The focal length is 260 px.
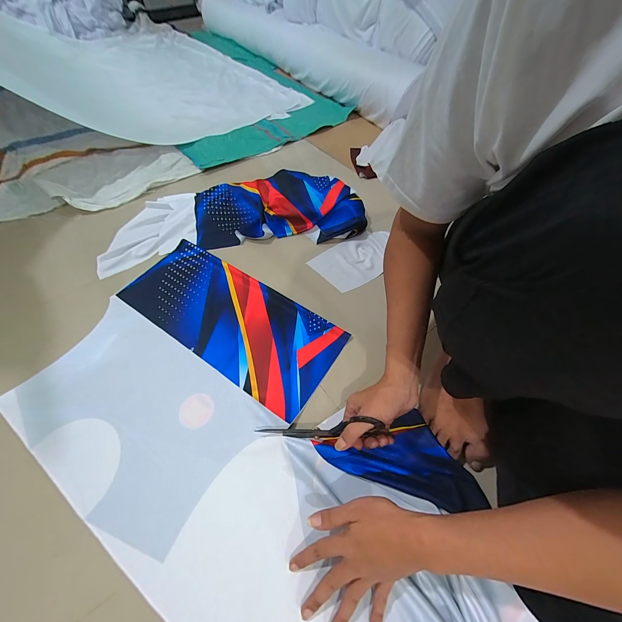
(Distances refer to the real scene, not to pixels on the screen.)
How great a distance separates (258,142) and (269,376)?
0.891 metres

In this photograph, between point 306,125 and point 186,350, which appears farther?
point 306,125

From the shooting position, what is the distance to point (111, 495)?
418 millimetres

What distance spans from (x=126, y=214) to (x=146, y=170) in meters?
0.209

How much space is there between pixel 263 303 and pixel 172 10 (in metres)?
1.932

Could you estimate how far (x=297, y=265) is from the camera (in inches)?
26.73

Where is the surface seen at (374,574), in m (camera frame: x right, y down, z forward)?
(0.079, 0.331, 0.331)

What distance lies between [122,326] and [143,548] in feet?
1.343

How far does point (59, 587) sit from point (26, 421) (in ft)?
0.863

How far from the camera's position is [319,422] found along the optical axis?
1.579ft

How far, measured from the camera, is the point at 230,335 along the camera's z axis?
571 millimetres

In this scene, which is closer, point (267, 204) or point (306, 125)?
point (267, 204)

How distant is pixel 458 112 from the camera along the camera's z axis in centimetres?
21.4

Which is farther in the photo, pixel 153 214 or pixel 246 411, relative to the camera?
pixel 153 214

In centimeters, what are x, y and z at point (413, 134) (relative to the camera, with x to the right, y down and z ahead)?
(10.9, -18.8, 28.1)

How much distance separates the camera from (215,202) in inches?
30.14

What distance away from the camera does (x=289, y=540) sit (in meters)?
0.396

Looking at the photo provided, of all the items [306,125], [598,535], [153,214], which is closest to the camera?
[598,535]

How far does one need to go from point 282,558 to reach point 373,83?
1.404m

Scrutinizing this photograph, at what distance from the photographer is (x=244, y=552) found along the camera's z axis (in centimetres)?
39.2

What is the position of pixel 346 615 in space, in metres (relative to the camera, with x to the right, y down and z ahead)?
(0.045, 0.392, 0.340)

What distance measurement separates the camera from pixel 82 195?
2.620 ft

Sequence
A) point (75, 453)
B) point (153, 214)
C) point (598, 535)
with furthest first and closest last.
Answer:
point (153, 214) > point (75, 453) > point (598, 535)
